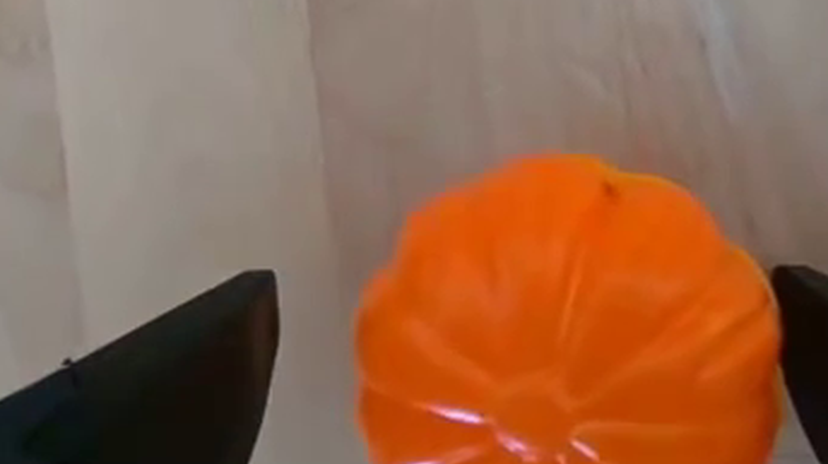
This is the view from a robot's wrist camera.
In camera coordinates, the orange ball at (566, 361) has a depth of 8 centimeters.
